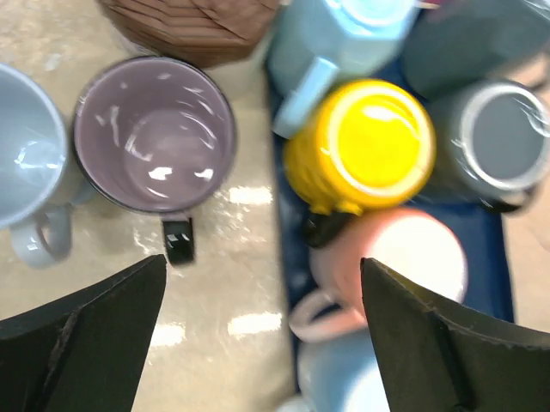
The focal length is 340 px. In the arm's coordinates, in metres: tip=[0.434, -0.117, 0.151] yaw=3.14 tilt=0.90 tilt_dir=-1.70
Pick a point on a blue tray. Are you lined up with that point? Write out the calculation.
Blue tray: pixel (485, 241)
Where the gripper would land if lowered straight down: (242, 246)
Error right in the image ≈ 0.236 m
Error up in the image ≈ 0.002 m
Image right, in the arm's axes = (cos(yaw), sin(yaw)) = (cos(3.14), sin(3.14)) = (-1.000, 0.002)
Image up, in the arm's axes = (-sin(yaw), cos(yaw)) = (-0.002, -1.000)
Move = error right × image right + error up × image up = 0.236 × (-1.000, 0.002) + 0.002 × (-0.002, -1.000) = (-0.236, -0.002) m
New position = tip + move = (0.434, -0.117) + (-0.236, -0.002) = (0.198, -0.119) m
Length of the move = √((-0.236)² + (-0.002)²) = 0.236 m
Lined up (within 0.02 m)? 0.236 ≥ 0.02, so no
